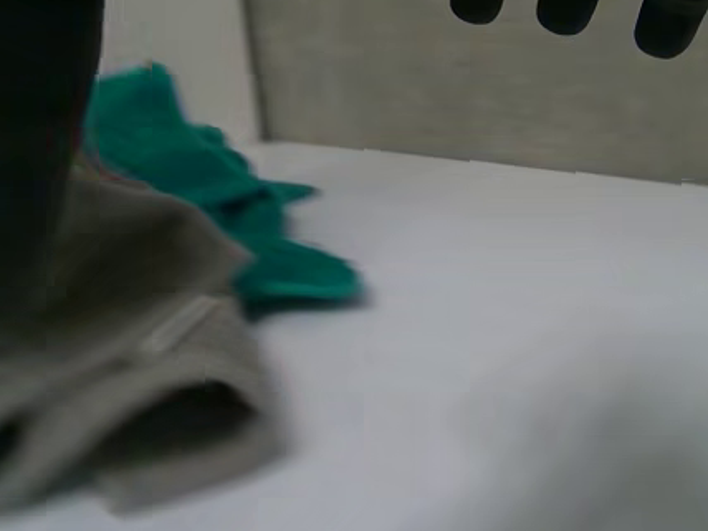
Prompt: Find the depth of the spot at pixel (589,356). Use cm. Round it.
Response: 30cm from the camera.

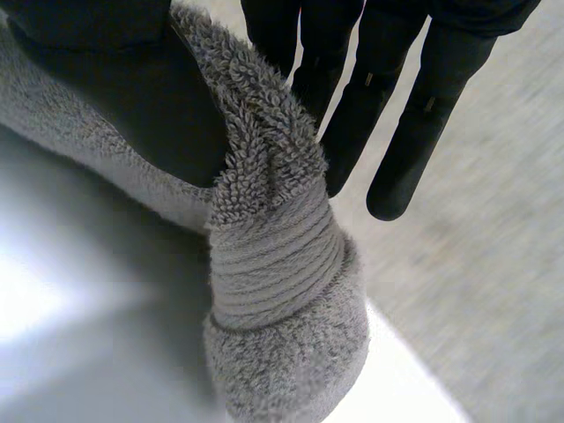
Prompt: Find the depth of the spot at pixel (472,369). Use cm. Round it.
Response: 50cm from the camera.

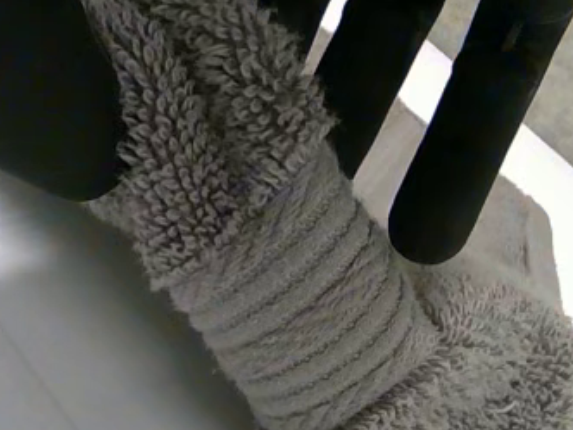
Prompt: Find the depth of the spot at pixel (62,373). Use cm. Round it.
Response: 14cm from the camera.

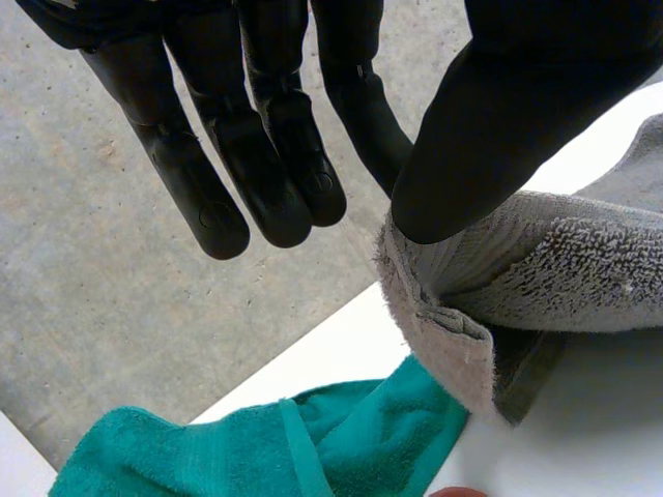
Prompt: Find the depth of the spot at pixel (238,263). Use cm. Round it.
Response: 65cm from the camera.

